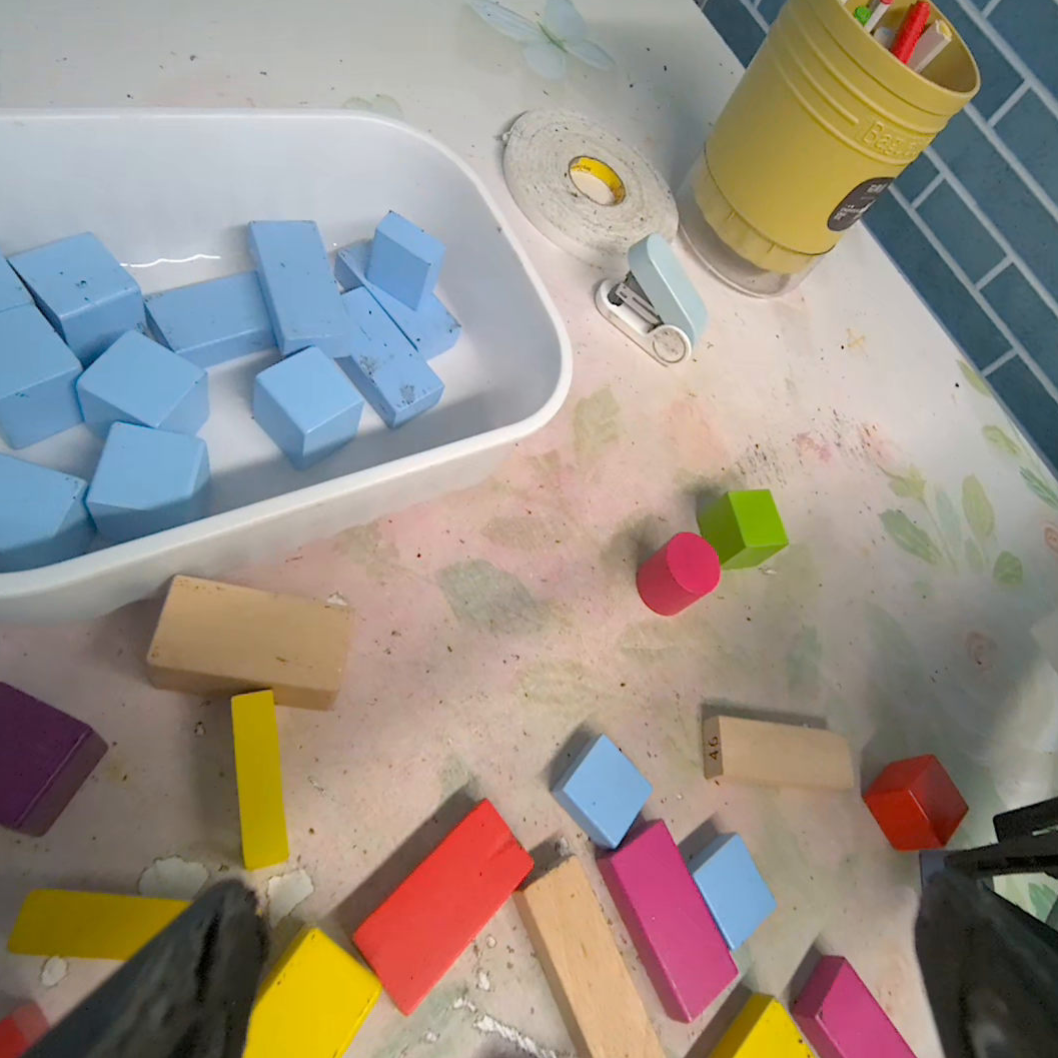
Prompt: What's the sky-blue block at pixel x=603, y=791's width?
(A) 17 millimeters (B) 5 millimeters (C) 32 millimeters (D) 9 millimeters
Response: (C)

Prompt: Length of the straight line joining the tape roll at pixel x=590, y=190 and the sky-blue block at pixel x=603, y=791?
(A) 349 millimeters (B) 514 millimeters
Response: (A)

Prompt: Check which of the sky-blue block at pixel x=603, y=791 and the tape roll at pixel x=590, y=190 is farther from the camera.
(A) the sky-blue block (B) the tape roll
Response: (B)

Prompt: Could you estimate how far the blue block at pixel x=16, y=365 is from the camera?
(A) 228 millimeters (B) 86 millimeters (C) 140 millimeters (D) 370 millimeters
Response: (A)

